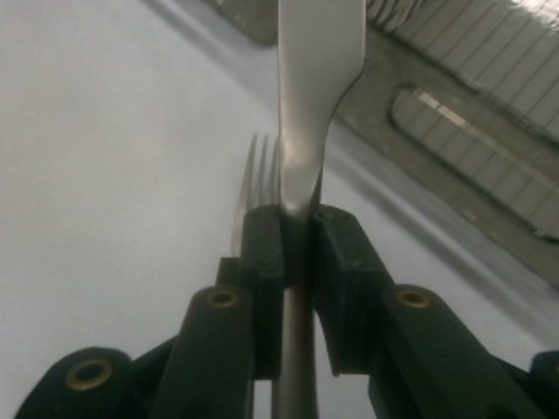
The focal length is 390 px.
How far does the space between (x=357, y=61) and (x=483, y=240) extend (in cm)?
13.9

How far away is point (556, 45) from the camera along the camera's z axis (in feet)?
0.688

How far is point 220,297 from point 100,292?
14.4cm

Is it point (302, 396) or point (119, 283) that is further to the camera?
point (119, 283)

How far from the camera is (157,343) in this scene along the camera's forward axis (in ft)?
0.589

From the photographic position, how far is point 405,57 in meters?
0.210

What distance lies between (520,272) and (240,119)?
0.509 feet

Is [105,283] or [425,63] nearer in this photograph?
[105,283]

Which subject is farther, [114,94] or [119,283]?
[114,94]

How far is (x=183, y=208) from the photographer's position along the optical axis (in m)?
0.196

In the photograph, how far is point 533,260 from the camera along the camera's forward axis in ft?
0.586

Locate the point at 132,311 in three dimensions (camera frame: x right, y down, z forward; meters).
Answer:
(-0.072, 0.050, 0.184)

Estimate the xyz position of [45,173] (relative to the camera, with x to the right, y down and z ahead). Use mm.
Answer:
(-127, -20, 203)

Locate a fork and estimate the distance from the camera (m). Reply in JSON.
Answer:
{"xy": [259, 171], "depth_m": 0.199}

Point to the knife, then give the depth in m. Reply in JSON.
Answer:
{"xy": [316, 77], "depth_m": 0.081}

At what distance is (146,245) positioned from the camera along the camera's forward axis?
19.1cm

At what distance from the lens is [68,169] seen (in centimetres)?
20.3

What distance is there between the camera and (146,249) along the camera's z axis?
0.626 ft

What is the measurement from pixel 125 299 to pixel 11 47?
0.171 meters
